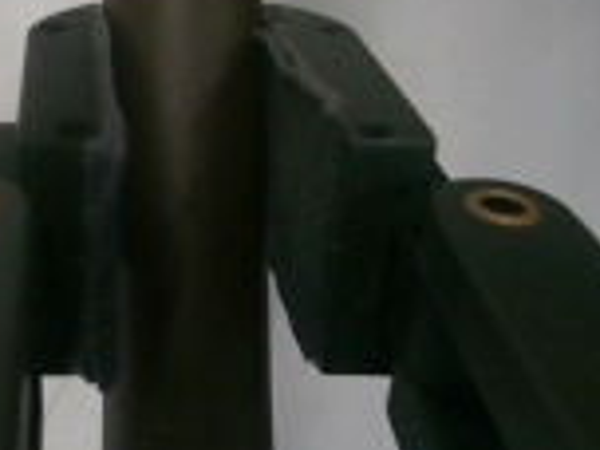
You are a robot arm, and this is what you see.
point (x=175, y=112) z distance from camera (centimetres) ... 9.5
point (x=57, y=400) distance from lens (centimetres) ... 17.0
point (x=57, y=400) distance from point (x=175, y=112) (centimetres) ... 9.6
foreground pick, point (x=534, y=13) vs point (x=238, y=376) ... point (x=238, y=376)
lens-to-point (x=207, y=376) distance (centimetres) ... 9.6
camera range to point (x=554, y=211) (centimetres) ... 8.4
